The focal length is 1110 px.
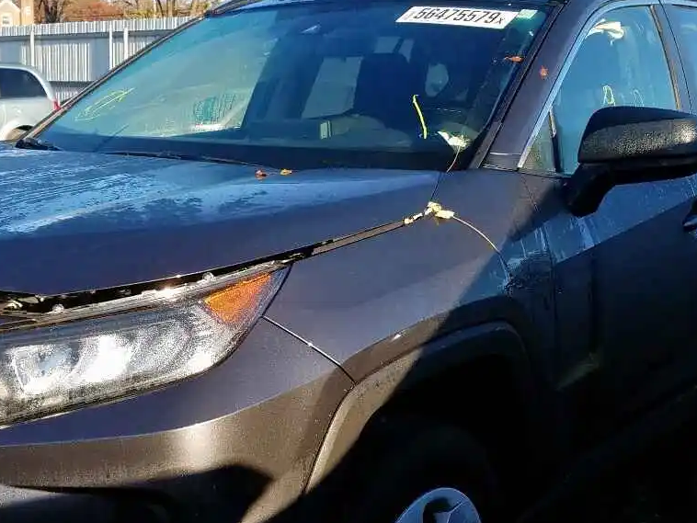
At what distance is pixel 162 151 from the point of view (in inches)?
122

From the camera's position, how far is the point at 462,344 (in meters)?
2.45

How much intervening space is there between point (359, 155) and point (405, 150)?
11 centimetres

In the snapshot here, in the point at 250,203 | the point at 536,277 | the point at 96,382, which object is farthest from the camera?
the point at 536,277

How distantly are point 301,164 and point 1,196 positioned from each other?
80 centimetres

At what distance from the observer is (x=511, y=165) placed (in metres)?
2.82

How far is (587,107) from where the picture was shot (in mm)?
3235

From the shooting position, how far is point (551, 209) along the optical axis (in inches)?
113

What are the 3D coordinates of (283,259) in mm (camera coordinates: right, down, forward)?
(-126, -3, 2151)

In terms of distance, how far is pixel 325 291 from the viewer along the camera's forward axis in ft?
7.15

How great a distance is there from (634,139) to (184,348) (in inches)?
52.7

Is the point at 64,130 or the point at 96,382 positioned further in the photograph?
the point at 64,130

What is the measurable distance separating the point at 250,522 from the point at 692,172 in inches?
65.3

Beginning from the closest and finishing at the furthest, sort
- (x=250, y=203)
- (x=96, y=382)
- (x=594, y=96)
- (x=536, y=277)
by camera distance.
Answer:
(x=96, y=382), (x=250, y=203), (x=536, y=277), (x=594, y=96)

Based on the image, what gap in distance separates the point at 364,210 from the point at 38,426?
0.85 meters

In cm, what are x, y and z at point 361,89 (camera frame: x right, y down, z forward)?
(3, -49, 323)

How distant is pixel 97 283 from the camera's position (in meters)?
1.92

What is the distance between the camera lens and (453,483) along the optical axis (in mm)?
2491

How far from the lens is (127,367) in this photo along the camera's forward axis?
192 cm

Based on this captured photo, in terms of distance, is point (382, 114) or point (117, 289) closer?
point (117, 289)

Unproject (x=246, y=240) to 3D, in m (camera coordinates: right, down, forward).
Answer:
(-0.19, -0.04, 2.09)

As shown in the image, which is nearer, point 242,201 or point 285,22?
point 242,201

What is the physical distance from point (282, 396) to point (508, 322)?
2.58 ft
